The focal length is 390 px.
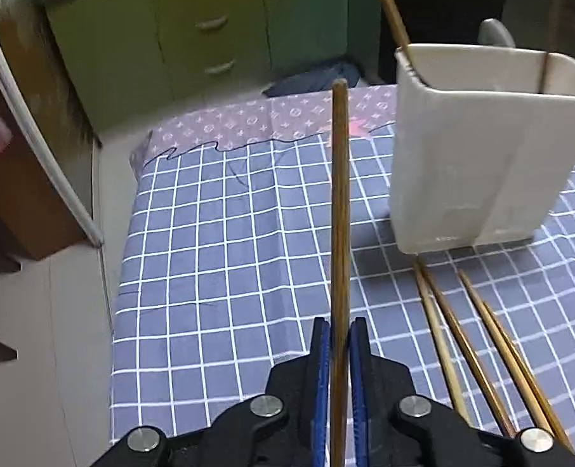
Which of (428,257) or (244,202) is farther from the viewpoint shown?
(244,202)

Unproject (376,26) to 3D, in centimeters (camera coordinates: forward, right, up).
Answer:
(146.5, 35.6, 88.2)

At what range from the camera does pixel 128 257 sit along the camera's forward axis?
0.342m

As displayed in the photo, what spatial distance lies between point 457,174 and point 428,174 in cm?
2.1

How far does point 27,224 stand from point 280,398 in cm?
144.2

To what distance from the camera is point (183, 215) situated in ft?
1.203

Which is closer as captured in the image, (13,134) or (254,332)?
(254,332)

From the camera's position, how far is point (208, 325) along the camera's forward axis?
0.292 metres

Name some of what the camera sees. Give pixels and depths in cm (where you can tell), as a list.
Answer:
- chopstick (339,263)
- checked cloth (227,263): 32.6 cm

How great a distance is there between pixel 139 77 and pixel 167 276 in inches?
58.44

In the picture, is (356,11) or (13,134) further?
(356,11)

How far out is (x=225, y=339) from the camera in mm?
283

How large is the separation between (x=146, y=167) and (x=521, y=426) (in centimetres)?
43.3

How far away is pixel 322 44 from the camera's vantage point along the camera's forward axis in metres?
1.731

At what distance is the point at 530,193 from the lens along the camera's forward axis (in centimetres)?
24.9

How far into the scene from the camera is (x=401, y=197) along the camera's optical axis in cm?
26.8

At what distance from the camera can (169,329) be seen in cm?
29.3

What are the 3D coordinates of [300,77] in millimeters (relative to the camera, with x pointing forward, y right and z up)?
(1819, 50, 766)
